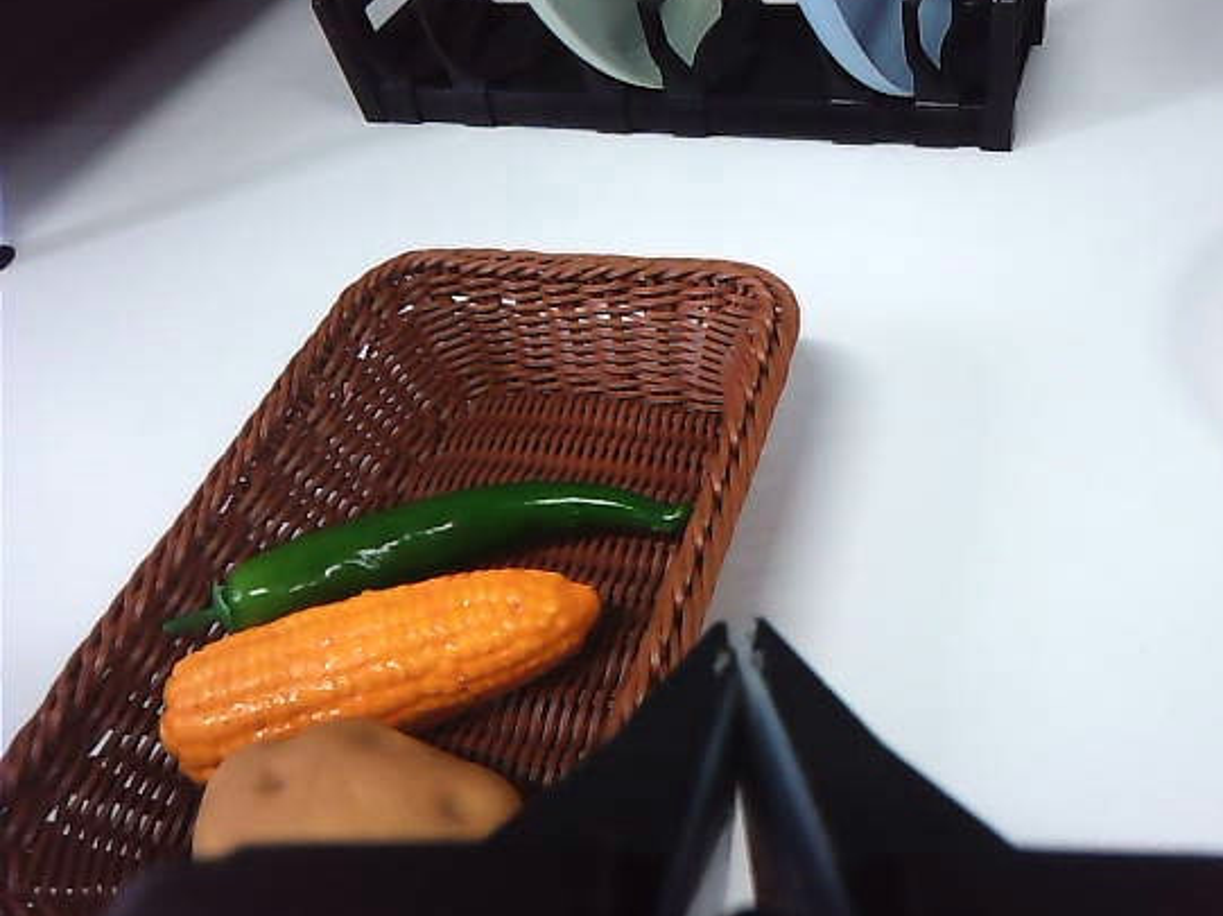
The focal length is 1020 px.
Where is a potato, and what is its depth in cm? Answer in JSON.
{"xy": [351, 790], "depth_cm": 26.9}
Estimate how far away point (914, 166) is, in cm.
54.6
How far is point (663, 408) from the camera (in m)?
0.436
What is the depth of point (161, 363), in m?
0.530
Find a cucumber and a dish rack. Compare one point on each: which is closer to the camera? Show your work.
Cucumber: at (432, 543), depth: about 36.4 cm
Dish rack: at (769, 109), depth: about 57.5 cm
Compare the depths: 36.4 < 57.5
Answer: cucumber
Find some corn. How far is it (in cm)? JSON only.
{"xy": [374, 659], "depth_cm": 31.4}
